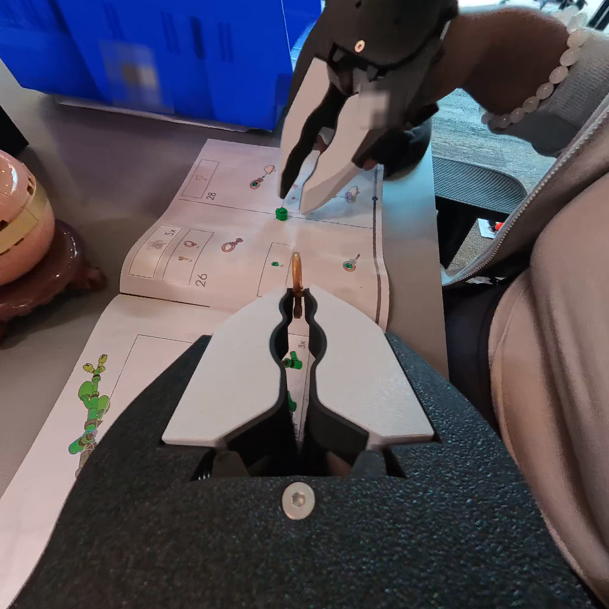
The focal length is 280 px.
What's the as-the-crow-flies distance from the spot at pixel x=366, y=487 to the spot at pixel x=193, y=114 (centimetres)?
34.1 centimetres
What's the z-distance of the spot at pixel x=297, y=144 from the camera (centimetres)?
20.7 centimetres
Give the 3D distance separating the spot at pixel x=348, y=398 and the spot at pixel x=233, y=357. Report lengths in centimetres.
3.7 centimetres
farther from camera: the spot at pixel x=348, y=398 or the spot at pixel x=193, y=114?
the spot at pixel x=193, y=114
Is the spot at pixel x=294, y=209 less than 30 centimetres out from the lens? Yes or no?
yes
